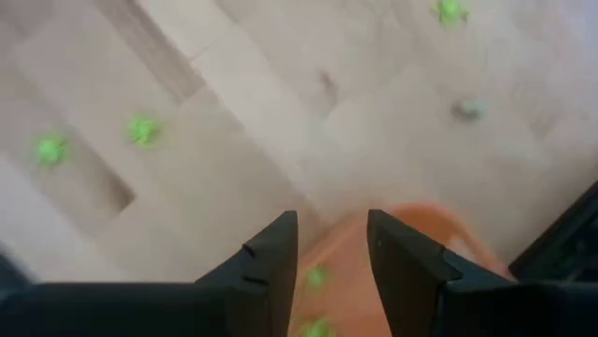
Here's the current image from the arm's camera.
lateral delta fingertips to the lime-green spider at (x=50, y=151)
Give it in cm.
19.0 cm left
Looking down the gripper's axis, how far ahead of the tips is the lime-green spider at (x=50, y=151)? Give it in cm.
10.9 cm
